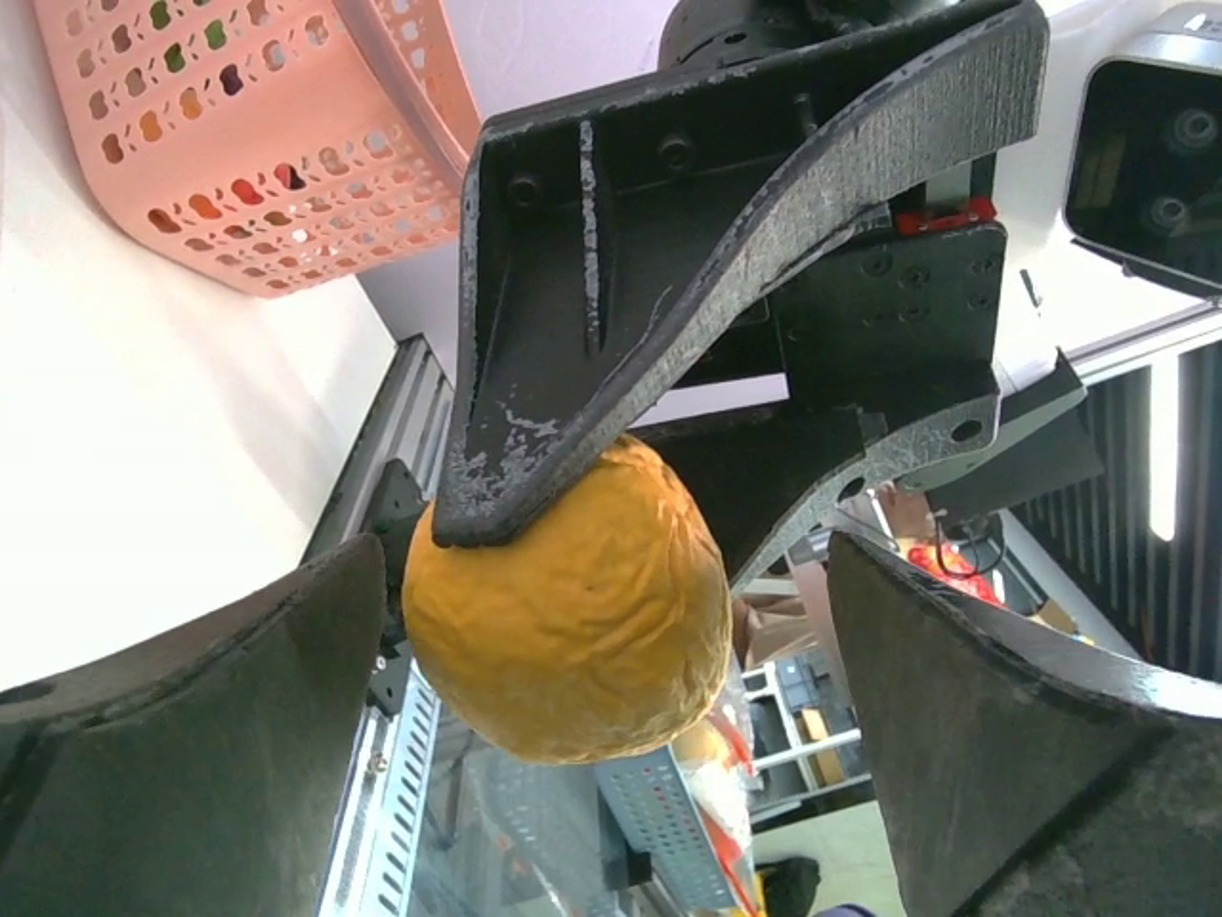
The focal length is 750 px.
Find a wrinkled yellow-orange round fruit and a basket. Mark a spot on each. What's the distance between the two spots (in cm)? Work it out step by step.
Wrinkled yellow-orange round fruit: at (575, 640), depth ≈ 10.9 cm
Basket: at (277, 144), depth ≈ 33.5 cm
Offset across the image ≈ 22.6 cm
Depth offset = 33.5 - 10.9 = 22.6 cm
Total distance = √(offset across the image² + depth offset²) = √(22.6² + 22.6²) = 32.0 cm
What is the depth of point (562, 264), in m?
0.134
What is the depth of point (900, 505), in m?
1.037
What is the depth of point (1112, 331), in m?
0.799
